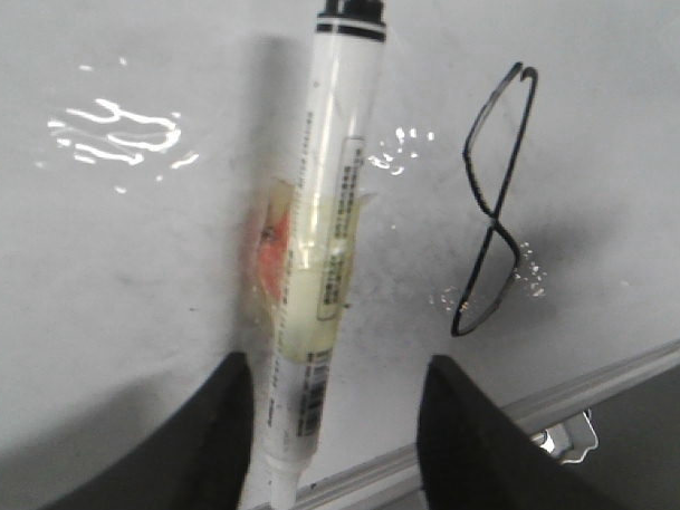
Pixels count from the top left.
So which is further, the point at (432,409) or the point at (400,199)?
the point at (400,199)
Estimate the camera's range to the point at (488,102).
18.6 cm
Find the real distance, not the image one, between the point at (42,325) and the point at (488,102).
14.8 cm
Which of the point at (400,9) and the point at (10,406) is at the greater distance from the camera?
the point at (400,9)
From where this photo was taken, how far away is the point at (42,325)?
12.0 cm
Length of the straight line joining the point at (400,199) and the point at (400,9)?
5.5 cm
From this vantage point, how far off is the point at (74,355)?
12.6 cm
